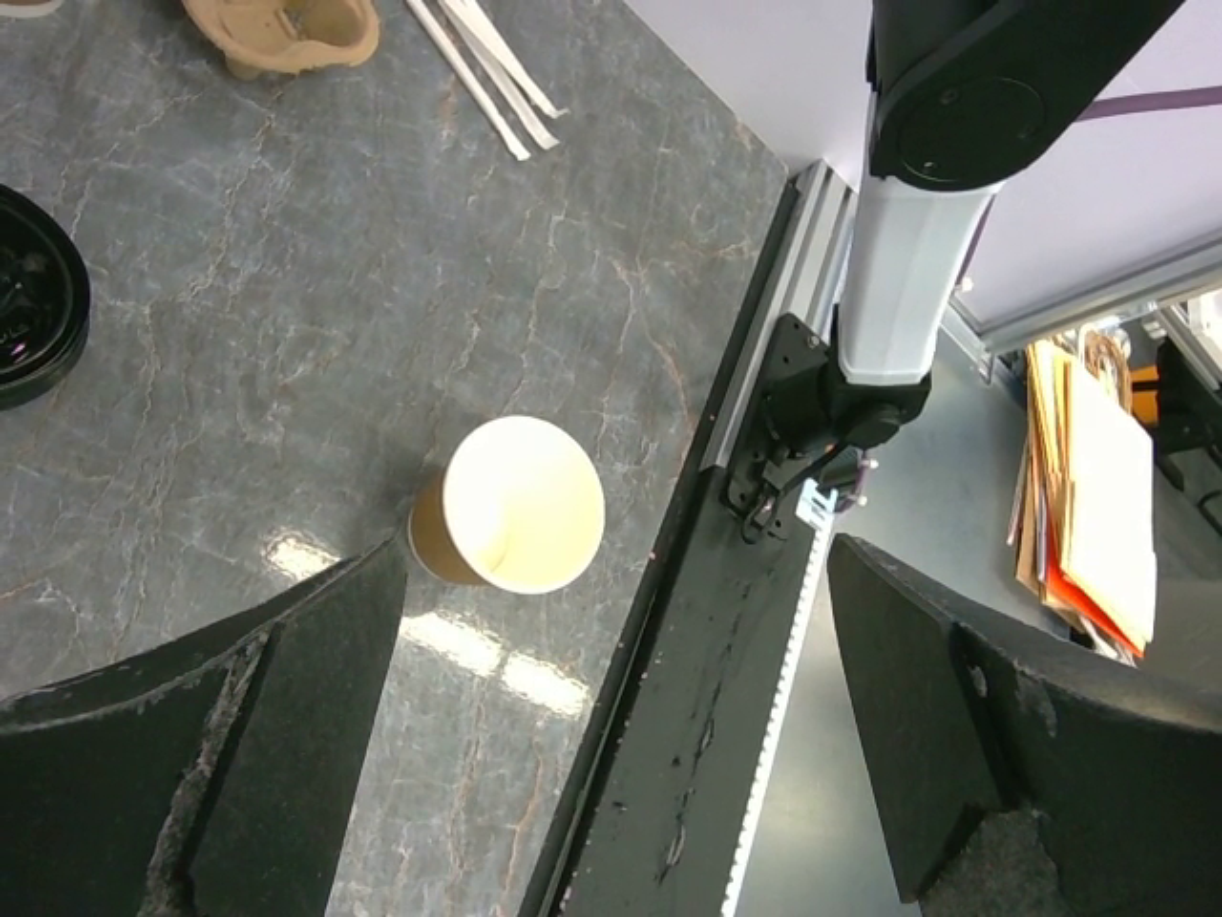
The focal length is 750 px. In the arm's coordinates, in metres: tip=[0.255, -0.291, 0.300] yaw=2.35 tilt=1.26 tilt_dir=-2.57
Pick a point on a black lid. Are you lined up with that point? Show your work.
Black lid: pixel (44, 281)
Where the gripper would land if lowered vertically: (316, 648)
Error right in the image: about -0.138 m
Error up in the image: about 0.142 m
Image right, in the arm's axes = (cos(yaw), sin(yaw)) = (cos(2.35), sin(2.35)) = (-0.703, 0.711)
Image up, in the arm's axes = (-sin(yaw), cos(yaw)) = (-0.711, -0.703)
Move = error right * image right + error up * image up = -0.138 * (-0.703, 0.711) + 0.142 * (-0.711, -0.703) = (-0.004, -0.198) m
New position = tip + move = (0.255, -0.291) + (-0.004, -0.198) = (0.251, -0.489) m
Distance to move = sqrt((-0.004)^2 + (-0.198)^2) = 0.198 m
Lined up (within 0.02 m)? 0.198 >= 0.02, so no
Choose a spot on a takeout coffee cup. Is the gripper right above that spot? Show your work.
Takeout coffee cup: pixel (510, 516)
Where the gripper would land if lowered vertically: (316, 648)
Error right in the image: about 0.100 m
Error up in the image: about 0.081 m
Image right, in the arm's axes = (cos(yaw), sin(yaw)) = (cos(2.35), sin(2.35)) = (-0.703, 0.711)
Image up, in the arm's axes = (-sin(yaw), cos(yaw)) = (-0.711, -0.703)
Move = error right * image right + error up * image up = 0.100 * (-0.703, 0.711) + 0.081 * (-0.711, -0.703) = (-0.128, 0.014) m
New position = tip + move = (0.255, -0.291) + (-0.128, 0.014) = (0.127, -0.277) m
Distance to move = sqrt((-0.128)^2 + 0.014^2) = 0.129 m
Lined up (within 0.02 m)? 0.129 >= 0.02, so no
